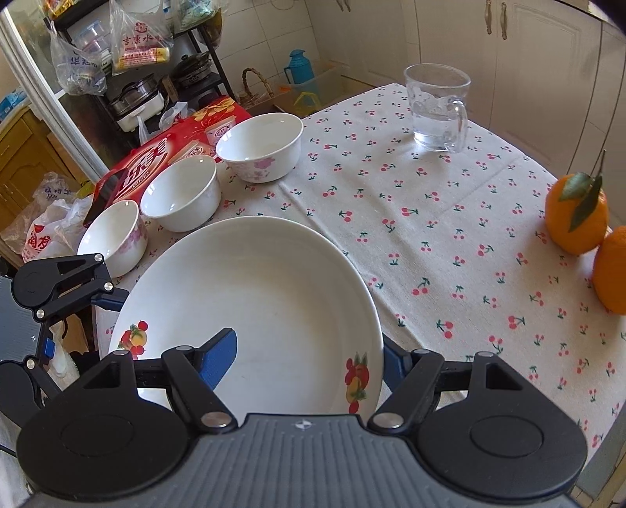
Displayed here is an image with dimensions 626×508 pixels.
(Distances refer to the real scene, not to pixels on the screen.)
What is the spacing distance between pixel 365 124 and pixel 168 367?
1.338ft

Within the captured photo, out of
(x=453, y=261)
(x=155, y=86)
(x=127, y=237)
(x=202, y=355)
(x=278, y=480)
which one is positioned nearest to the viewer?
(x=278, y=480)

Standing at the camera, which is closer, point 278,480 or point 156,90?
point 278,480

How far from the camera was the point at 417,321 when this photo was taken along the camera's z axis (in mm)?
223

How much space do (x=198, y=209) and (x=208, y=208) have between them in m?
0.02

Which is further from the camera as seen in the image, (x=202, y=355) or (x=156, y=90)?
(x=156, y=90)

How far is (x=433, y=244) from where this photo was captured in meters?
0.26

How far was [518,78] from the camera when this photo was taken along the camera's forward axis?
61.4 cm

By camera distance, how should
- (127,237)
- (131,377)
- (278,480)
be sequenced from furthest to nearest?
(127,237), (131,377), (278,480)

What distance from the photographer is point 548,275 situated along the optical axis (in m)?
0.21

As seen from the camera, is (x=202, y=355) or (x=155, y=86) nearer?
(x=202, y=355)

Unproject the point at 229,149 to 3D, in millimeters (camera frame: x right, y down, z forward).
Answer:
(-95, -154, 346)

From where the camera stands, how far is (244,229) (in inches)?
6.59

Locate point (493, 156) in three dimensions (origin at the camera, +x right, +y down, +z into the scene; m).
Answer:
(0.241, -0.142, 0.292)

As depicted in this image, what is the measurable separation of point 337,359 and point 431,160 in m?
0.29

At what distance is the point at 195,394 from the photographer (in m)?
0.07

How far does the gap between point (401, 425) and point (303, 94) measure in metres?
1.48

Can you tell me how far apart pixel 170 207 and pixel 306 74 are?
57.29 inches

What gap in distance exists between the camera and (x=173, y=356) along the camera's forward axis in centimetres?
8.6

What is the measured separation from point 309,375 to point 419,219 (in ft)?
0.67

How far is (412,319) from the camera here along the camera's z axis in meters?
0.23

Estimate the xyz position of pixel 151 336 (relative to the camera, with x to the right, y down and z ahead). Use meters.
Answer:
(-0.096, 0.043, 0.164)

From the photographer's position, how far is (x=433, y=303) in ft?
0.74
